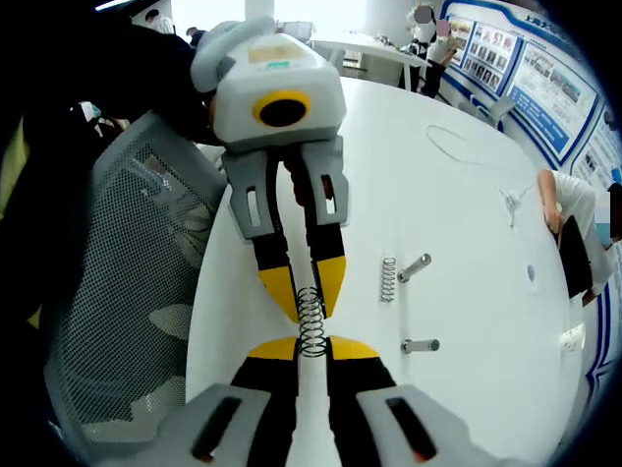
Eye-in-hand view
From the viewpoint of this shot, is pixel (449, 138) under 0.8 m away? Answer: yes
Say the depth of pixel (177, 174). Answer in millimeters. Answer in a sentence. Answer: Along the camera's viewing axis, pixel (177, 174) is 223 mm out.
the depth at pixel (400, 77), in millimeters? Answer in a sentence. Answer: In this image, the depth of pixel (400, 77) is roughly 1912 mm.
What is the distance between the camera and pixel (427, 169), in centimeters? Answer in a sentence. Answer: From the lens, pixel (427, 169) is about 34.1 cm away.
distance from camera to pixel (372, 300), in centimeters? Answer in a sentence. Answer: The camera sees pixel (372, 300) at a depth of 22.1 cm.
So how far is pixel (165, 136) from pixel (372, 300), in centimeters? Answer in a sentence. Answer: distance from pixel (165, 136) to pixel (372, 300) is roughly 32.4 cm
